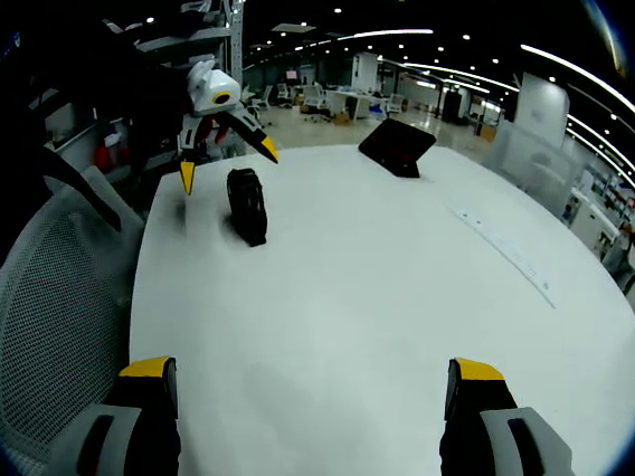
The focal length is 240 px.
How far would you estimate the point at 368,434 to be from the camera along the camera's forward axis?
143 mm

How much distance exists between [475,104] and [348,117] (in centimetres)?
342.1

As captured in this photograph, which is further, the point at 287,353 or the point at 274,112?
the point at 274,112

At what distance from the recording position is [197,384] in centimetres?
16.5

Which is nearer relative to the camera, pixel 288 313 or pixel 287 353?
pixel 287 353

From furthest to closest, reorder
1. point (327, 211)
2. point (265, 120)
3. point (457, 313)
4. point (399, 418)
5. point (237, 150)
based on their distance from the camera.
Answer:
1. point (265, 120)
2. point (237, 150)
3. point (327, 211)
4. point (457, 313)
5. point (399, 418)

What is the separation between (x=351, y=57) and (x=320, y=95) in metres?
2.035

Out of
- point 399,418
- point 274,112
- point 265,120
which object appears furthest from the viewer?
point 274,112

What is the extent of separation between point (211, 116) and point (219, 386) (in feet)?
1.254

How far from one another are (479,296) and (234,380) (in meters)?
0.312

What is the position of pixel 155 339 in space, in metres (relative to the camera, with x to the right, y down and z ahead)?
(-0.171, 0.107, 0.192)

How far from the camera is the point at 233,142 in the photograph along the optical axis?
3.487 ft

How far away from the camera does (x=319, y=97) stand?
431.4 centimetres

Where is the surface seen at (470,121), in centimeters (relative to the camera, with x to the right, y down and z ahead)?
(367.4, -282.8, 432.3)

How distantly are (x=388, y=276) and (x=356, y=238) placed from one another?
0.080 meters

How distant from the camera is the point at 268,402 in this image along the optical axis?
162 mm

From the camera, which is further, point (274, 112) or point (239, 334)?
point (274, 112)

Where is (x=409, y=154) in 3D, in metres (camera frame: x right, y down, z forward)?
(0.234, -0.211, 0.542)

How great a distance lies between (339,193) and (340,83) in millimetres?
6278

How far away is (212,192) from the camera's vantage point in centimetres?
44.2

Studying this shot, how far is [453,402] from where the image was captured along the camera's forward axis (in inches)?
2.70

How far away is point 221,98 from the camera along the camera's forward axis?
28.9cm

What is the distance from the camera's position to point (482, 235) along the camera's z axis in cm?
37.6
